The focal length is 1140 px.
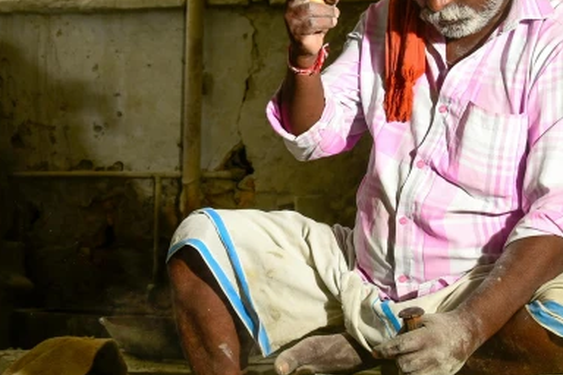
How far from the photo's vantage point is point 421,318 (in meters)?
2.63

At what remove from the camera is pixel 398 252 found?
3.05 meters

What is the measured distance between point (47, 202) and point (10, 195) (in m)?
0.27

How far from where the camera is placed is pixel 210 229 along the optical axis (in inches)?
123

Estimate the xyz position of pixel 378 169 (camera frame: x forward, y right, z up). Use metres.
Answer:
(3.12, 0.26, 0.05)

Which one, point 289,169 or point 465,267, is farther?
point 289,169

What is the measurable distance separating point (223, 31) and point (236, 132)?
2.07 feet

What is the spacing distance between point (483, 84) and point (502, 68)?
6 centimetres

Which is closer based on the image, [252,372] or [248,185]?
[252,372]

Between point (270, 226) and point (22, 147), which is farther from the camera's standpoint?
point (22, 147)

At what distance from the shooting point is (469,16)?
3018 millimetres

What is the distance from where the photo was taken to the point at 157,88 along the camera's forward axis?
7170 mm

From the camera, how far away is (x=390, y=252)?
309cm

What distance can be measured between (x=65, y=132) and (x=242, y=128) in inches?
48.0

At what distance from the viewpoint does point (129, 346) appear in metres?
5.06

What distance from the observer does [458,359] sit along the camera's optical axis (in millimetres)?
2540

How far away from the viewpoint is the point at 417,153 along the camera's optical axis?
3077mm

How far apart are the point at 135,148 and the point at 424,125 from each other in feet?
14.2

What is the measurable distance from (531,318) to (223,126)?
4.50 metres

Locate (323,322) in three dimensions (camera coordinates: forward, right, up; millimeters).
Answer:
(3159, 113, -372)

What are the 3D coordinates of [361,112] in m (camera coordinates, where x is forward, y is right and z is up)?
(3.32, 0.23, 0.22)
